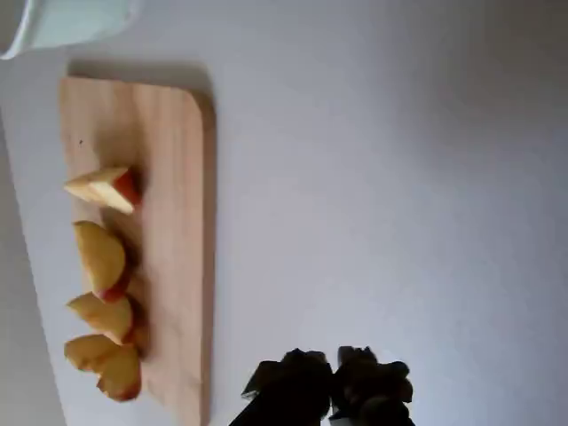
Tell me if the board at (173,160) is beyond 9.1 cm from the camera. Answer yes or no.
Yes.

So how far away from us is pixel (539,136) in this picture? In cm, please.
About 8.7 cm.

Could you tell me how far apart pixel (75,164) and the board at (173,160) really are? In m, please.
About 0.104 m.

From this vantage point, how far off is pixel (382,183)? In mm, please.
About 115 mm.

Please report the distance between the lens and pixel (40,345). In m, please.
About 0.419 m.

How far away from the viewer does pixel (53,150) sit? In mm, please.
About 249 mm.

